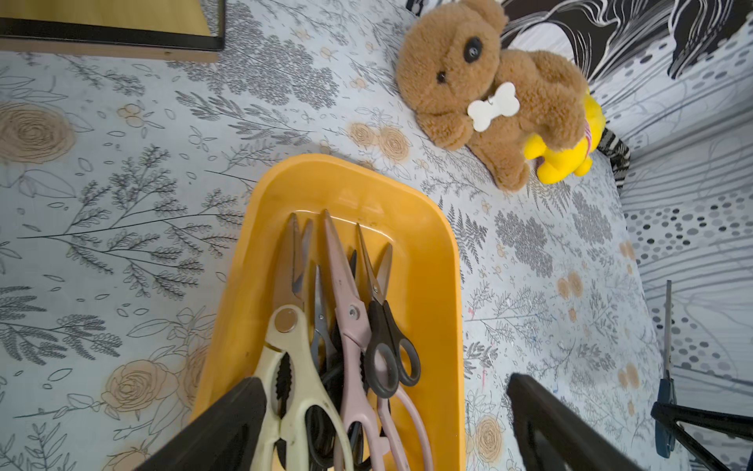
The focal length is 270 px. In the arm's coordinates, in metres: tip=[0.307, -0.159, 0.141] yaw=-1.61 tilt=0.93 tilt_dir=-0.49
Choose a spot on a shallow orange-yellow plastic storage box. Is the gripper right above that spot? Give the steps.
Shallow orange-yellow plastic storage box: at (312, 183)
Where the gripper would land: (307, 364)
Offset right in the picture ~ -0.008 m
Offset up in the picture ~ 0.120 m
Picture right, in the arm's axes = (cos(yaw), sin(yaw)) = (cos(-1.61), sin(-1.61)) = (-0.039, -0.999)
Picture up, in the arm's axes = (-sin(yaw), cos(yaw)) = (0.999, -0.039)
Move = offset right * picture right + offset up * picture up = -0.008 * (-0.039, -0.999) + 0.120 * (0.999, -0.039) = (0.120, 0.003) m
Goal = tip + move = (0.307, -0.159) + (0.120, 0.003) = (0.427, -0.156) m
Distance to move = sqrt(0.120**2 + 0.003**2) = 0.120 m
Lined up (within 0.02 m)? 0.120 >= 0.02, so no
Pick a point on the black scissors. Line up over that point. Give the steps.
Black scissors: at (388, 339)
Where the gripper would land: (307, 364)
Offset right in the picture ~ 0.063 m
Offset up in the picture ~ 0.013 m
Picture right, in the arm's axes = (cos(yaw), sin(yaw)) = (cos(-1.61), sin(-1.61)) = (-0.039, -0.999)
Picture up, in the arm's axes = (-sin(yaw), cos(yaw)) = (0.999, -0.039)
Move = offset right * picture right + offset up * picture up = 0.063 * (-0.039, -0.999) + 0.013 * (0.999, -0.039) = (0.011, -0.063) m
Goal = tip + move = (0.307, -0.159) + (0.011, -0.063) = (0.318, -0.222) m
Distance to move = sqrt(0.011**2 + (-0.063)**2) = 0.064 m
Lined up already (within 0.02 m)? 0.064 >= 0.02, so no
